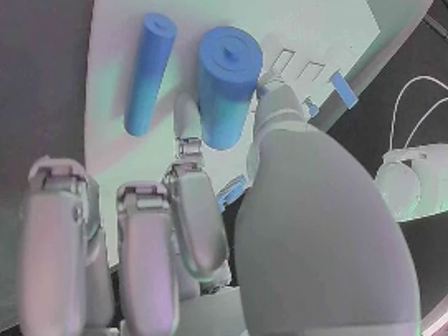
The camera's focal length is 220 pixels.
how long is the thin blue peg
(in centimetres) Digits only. 4.8
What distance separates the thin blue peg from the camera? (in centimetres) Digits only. 8.3
